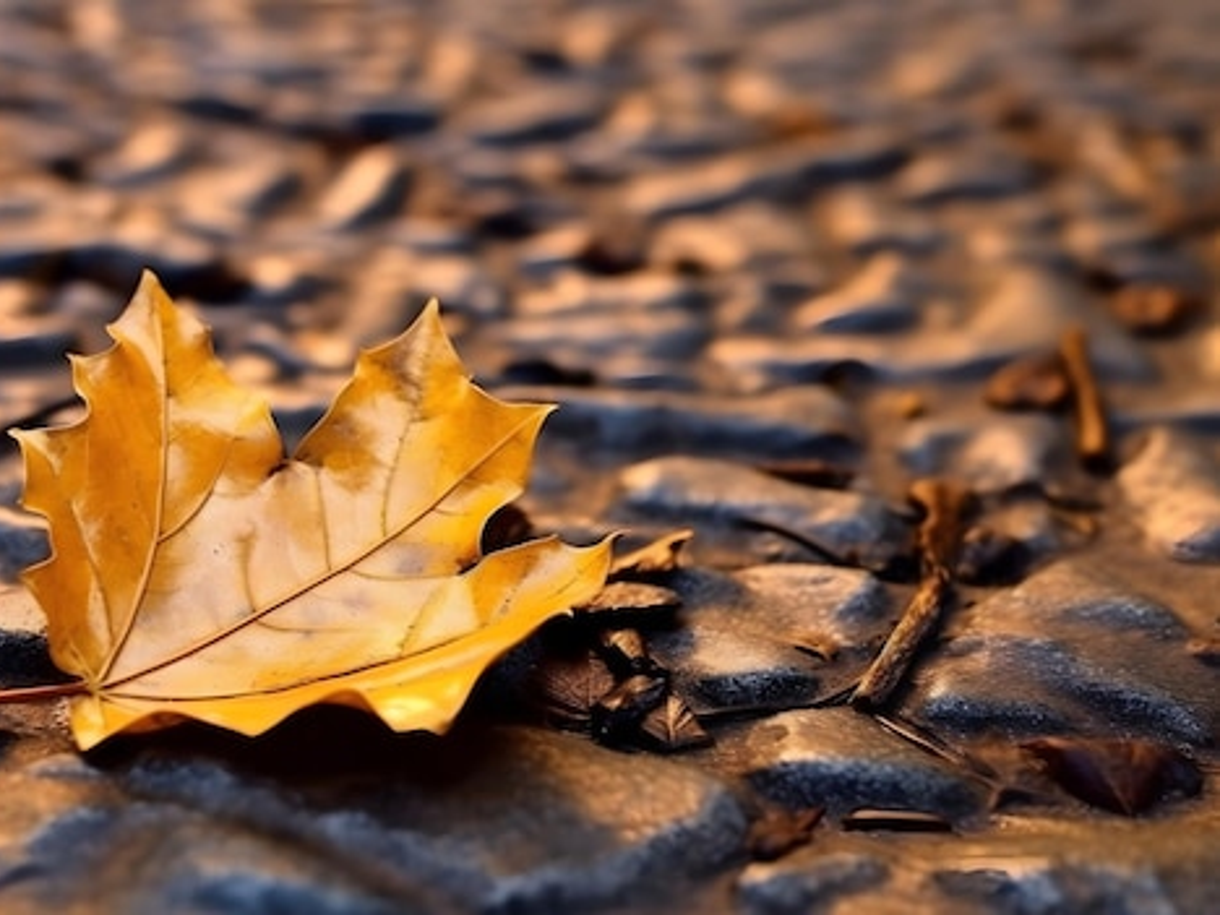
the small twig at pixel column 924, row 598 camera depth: 46.5cm
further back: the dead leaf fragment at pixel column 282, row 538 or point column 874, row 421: point column 874, row 421
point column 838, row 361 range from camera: 56.8cm
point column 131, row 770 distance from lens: 40.5cm
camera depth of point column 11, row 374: 54.9cm
